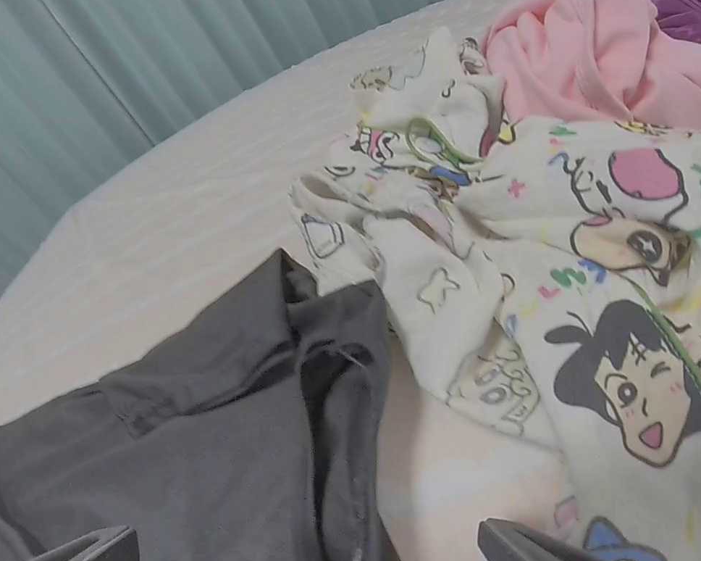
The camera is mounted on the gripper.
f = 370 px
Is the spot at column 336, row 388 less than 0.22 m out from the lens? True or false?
true
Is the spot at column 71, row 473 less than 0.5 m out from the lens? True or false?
true
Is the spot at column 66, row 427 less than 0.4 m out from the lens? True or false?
true
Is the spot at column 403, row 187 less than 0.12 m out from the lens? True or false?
false
